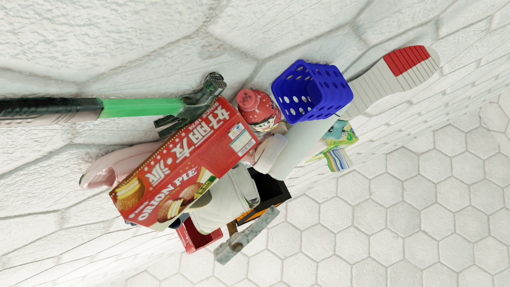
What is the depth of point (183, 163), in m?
0.571
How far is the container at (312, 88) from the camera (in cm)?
64.3
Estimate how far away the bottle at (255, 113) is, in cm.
62.4
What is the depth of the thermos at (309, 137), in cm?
79.4
